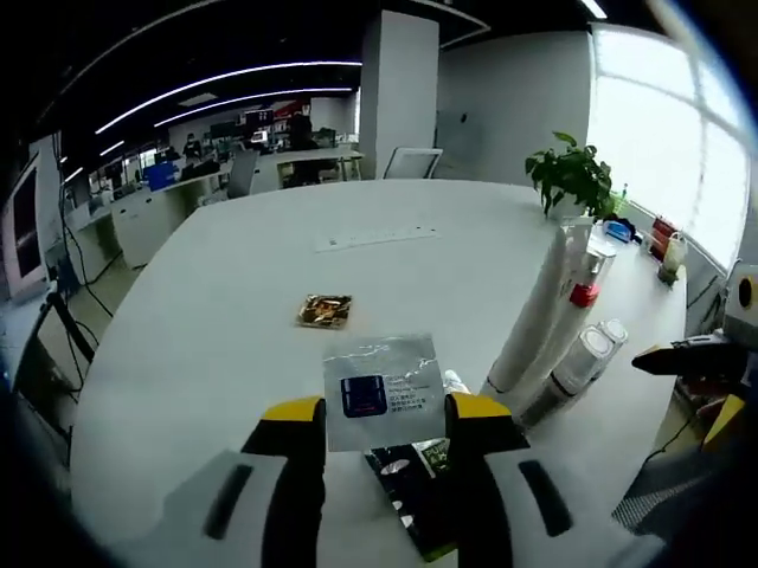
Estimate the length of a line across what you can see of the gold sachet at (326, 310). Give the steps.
Physical size ≈ 6.5 cm
Endpoints: (301, 309), (349, 312)
Apparent size = √((349 - 301)² + (312 - 309)²) = 48 px
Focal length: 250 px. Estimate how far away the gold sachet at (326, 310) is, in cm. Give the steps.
Distance = focal length × physical size / apparent size = 250 × 6.5 / 48 = 33.9 cm
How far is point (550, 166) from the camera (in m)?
0.676
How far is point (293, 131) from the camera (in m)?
3.408
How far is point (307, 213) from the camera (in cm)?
65.0
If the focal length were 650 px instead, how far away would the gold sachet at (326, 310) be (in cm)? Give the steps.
Distance = focal length × physical size / apparent size = 650 × 6.5 / 48 = 88.0 cm
